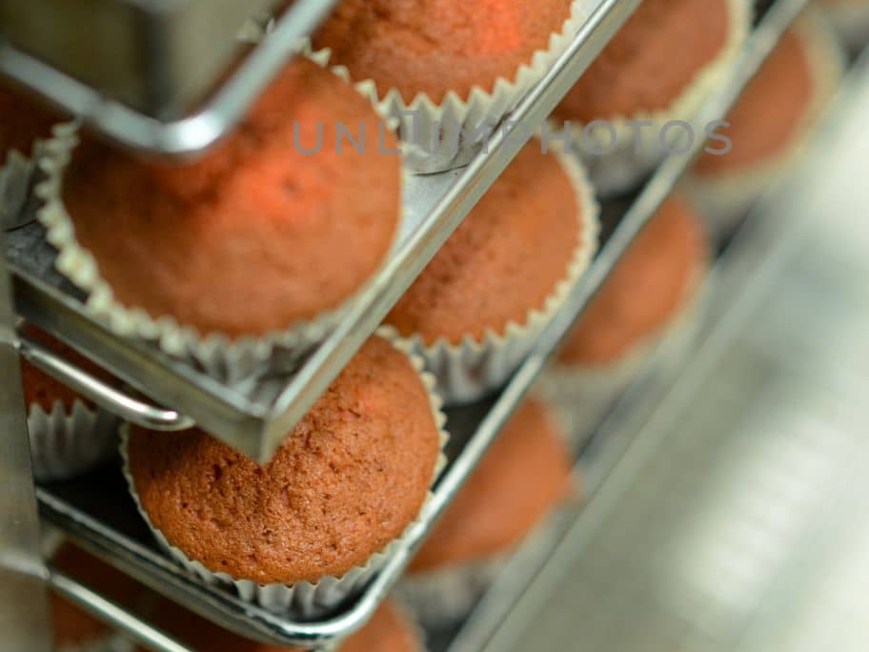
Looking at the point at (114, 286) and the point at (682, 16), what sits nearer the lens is the point at (114, 286).
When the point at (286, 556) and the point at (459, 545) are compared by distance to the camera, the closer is the point at (286, 556).
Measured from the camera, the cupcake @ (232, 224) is 511 mm away.
